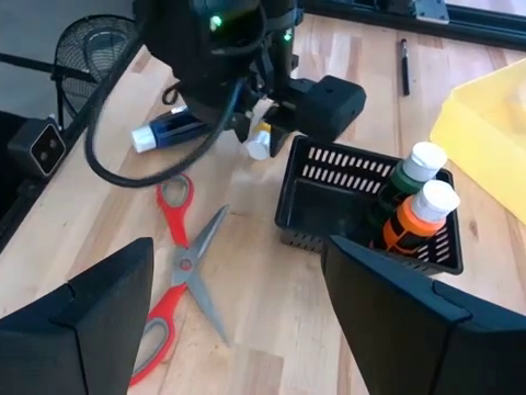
Q: What move in the plane at right angles to the fingers makes the tool tip face the red-handled scissors seen at (186, 279) head-on?
A: 3.4 centimetres left, 12.7 centimetres down
Q: How far in the gripper's pointing direction does the red-handled scissors seen at (186, 279) lie beyond the fingertips?
A: around 17.9 centimetres
Q: whats the distance to the white cap seen at (437, 201) from the gripper fingers
A: around 21.9 centimetres
Q: how far left-right is the orange bottle relative to the hand
A: 15.0 centimetres right
Q: Would the hand remain short of the orange bottle following a 10 centimetres forward move along its axis?
A: yes
